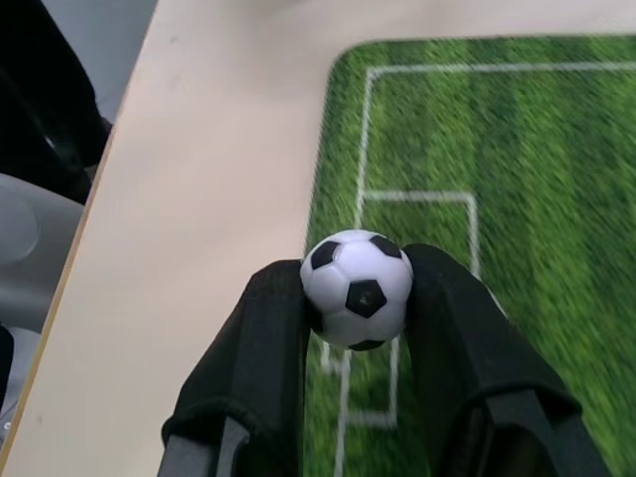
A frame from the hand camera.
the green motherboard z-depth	not visible
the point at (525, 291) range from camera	11.5 centimetres
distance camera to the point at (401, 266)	8.5 centimetres
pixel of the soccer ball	(358, 289)
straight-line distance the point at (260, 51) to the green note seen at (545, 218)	not in the image
